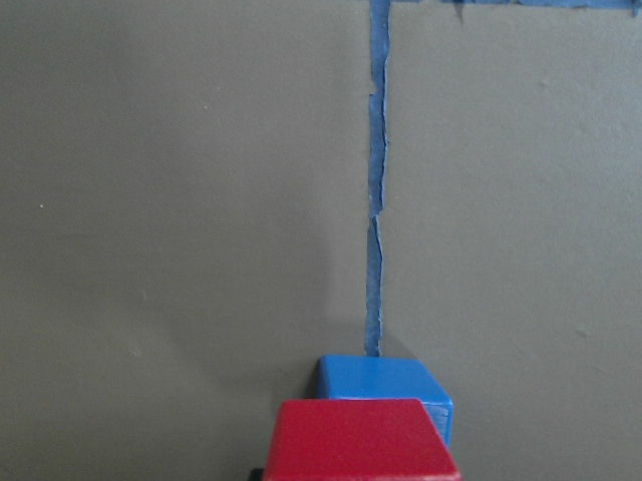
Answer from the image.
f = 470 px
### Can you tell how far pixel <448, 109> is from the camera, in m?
0.223 metres.

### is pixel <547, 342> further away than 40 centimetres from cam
No.

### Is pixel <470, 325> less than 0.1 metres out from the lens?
No.

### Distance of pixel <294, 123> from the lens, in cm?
21.9 centimetres.

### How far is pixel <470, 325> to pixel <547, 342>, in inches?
1.6 inches.

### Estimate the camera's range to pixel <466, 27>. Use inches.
8.7 inches.

